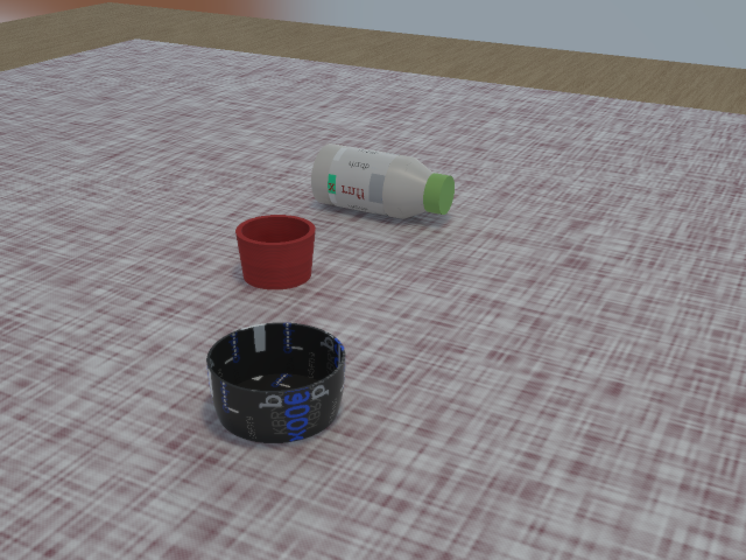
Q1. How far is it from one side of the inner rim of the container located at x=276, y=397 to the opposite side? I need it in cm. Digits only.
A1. 7

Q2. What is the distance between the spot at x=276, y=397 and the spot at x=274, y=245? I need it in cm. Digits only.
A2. 17

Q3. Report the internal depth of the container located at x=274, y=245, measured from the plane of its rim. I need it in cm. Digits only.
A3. 3

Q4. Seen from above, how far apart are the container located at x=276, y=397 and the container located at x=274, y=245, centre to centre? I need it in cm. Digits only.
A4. 16

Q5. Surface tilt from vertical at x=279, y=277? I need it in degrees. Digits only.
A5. 6

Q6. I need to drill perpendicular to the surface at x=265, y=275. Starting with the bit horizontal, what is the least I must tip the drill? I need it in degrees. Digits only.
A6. 6

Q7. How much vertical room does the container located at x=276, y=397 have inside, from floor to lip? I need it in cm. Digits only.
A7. 3

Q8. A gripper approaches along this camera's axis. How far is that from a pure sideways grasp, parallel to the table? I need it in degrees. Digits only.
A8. 26

